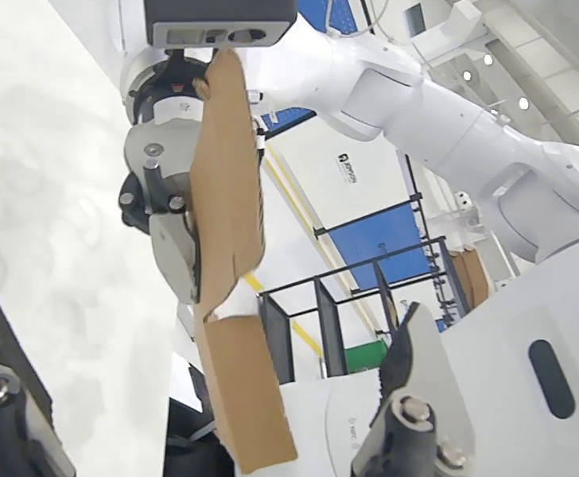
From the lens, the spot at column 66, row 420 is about 30.3 centimetres away.
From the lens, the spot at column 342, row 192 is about 403.0 centimetres away.
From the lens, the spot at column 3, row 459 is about 5.4 centimetres away.
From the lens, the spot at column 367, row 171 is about 389.0 centimetres away.
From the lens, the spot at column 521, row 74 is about 493.8 centimetres away.
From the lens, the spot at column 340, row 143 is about 373.7 centimetres away.
